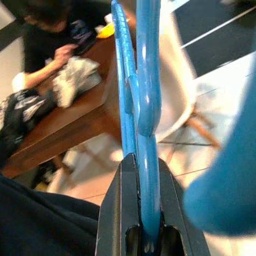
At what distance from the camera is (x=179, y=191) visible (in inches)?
3.08

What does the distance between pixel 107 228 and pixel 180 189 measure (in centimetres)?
3.0

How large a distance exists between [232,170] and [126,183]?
0.119 feet

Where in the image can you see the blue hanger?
(143, 96)

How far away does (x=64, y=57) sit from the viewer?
1041mm

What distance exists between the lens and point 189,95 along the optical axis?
77.1cm

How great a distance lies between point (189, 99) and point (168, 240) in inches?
29.30

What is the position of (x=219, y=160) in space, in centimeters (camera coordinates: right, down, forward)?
(2.6, 0.9, 6.3)

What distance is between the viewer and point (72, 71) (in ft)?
1.988

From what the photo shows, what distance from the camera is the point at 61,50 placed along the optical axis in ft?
3.352

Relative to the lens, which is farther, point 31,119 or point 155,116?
point 31,119

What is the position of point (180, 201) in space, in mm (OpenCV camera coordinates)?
(18, 25, 74)

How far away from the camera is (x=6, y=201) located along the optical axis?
28.3 centimetres

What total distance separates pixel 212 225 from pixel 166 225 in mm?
14

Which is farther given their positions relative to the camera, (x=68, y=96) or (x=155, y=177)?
(x=68, y=96)

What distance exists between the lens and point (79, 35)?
1.119m

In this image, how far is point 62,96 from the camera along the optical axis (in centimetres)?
65.0

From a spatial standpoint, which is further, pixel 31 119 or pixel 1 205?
pixel 31 119
